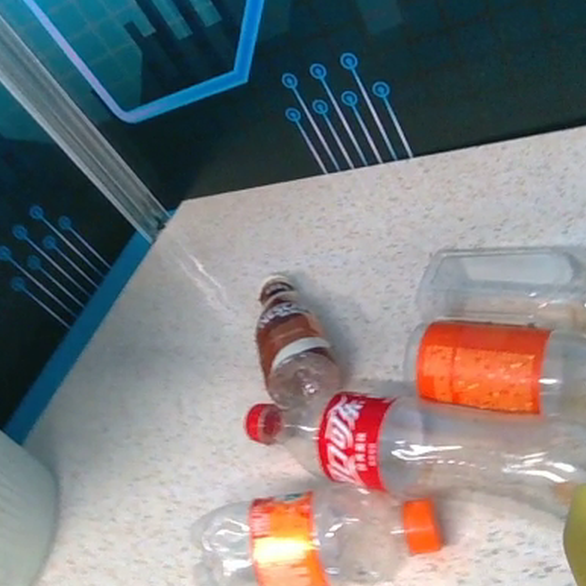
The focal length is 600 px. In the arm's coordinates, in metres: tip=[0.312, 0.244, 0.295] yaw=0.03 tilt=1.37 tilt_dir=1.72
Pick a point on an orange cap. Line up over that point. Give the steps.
Orange cap: pixel (422, 527)
Going straight down, the gripper lands: below the picture
Offset right in the picture ≈ -0.041 m
Offset up in the picture ≈ 0.126 m
Picture right, in the arm's axes = (cos(yaw), sin(yaw)) = (cos(0.03), sin(0.03)) = (1.000, 0.030)
Picture up, in the arm's axes = (-sin(yaw), cos(yaw)) = (-0.030, 1.000)
Move = offset right × picture right + offset up × picture up = -0.041 × (1.000, 0.030) + 0.126 × (-0.030, 1.000) = (-0.045, 0.125) m
Goal = tip + move = (0.312, 0.244) + (-0.045, 0.125) = (0.267, 0.369) m
Length of the move = √((-0.045)² + 0.125²) = 0.133 m
Lined up already (within 0.02 m)? 0.133 ≥ 0.02, so no
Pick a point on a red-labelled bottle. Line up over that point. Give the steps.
Red-labelled bottle: pixel (425, 444)
Going straight down, the gripper lands: below the picture
Offset right in the picture ≈ -0.023 m
Offset up in the picture ≈ 0.165 m
Picture right, in the arm's axes = (cos(yaw), sin(yaw)) = (cos(0.03), sin(0.03)) = (1.000, 0.030)
Picture up, in the arm's axes = (-sin(yaw), cos(yaw)) = (-0.030, 1.000)
Move = offset right × picture right + offset up × picture up = -0.023 × (1.000, 0.030) + 0.165 × (-0.030, 1.000) = (-0.028, 0.164) m
Goal = tip + move = (0.312, 0.244) + (-0.028, 0.164) = (0.284, 0.408) m
Length of the move = √((-0.028)² + 0.164²) = 0.166 m
Lined up already (within 0.02 m)? 0.166 ≥ 0.02, so no
